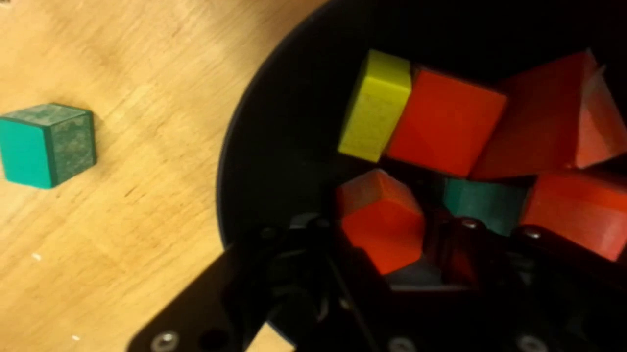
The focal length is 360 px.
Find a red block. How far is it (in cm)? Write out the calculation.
Location: (382, 215)
Edge pixels: (360, 176), (405, 265)
Size in pixels = sqrt((405 - 360)^2 + (265 - 176)^2) = 100 px
Physical size ≈ 4.1 cm
Depth = focal length * physical size / size in pixels = 360 * 4.1 / 100 = 14.8 cm
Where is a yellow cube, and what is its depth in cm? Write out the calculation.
Location: (382, 91)
Edge pixels: (358, 157), (394, 56)
Size in pixels = sqrt((394 - 358)^2 + (157 - 56)^2) = 107 px
Physical size ≈ 4.2 cm
Depth = focal length * physical size / size in pixels = 360 * 4.2 / 107 = 14.1 cm
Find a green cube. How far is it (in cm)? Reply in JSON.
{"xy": [46, 131], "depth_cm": 16.4}
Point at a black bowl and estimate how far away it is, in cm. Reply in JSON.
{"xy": [480, 40], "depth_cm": 14.4}
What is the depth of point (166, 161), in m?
0.200
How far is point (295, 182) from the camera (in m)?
0.167
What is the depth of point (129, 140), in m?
0.197
